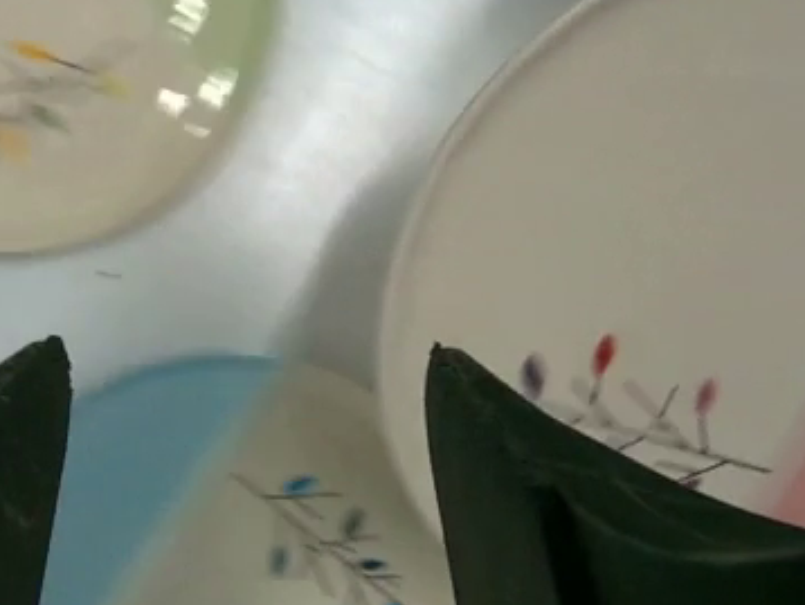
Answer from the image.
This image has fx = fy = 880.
If one arm comes in from the left edge of the photo and another from the right, which arm is farther from the blue plate at x=145, y=435, left or right?
=> right
If the image were rotated by four quarter turns, would the pink-segment plate at x=704, y=223 sit on the left or right?
=> right
